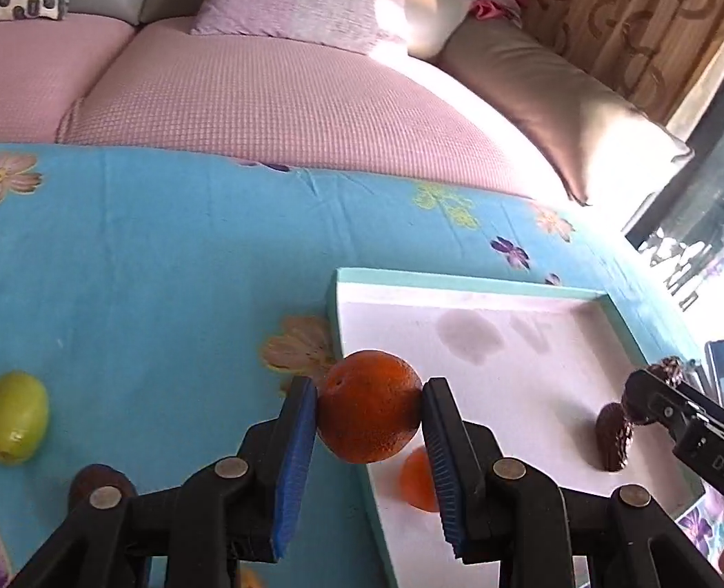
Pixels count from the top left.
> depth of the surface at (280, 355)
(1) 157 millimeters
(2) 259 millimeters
2
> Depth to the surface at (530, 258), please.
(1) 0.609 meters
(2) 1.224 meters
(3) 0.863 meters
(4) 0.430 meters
4
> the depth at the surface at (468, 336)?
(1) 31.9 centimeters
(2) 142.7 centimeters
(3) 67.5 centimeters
1
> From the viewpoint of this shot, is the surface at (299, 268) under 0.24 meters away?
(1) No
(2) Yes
1
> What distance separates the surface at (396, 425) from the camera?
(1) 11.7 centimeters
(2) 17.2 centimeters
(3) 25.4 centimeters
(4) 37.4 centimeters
1
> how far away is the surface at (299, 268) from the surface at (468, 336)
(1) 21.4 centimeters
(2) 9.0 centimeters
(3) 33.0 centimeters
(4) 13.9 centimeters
4
